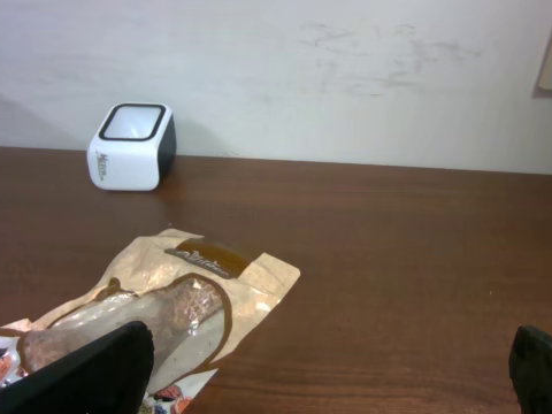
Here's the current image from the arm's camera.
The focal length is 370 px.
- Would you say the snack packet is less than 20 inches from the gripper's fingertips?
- Yes.
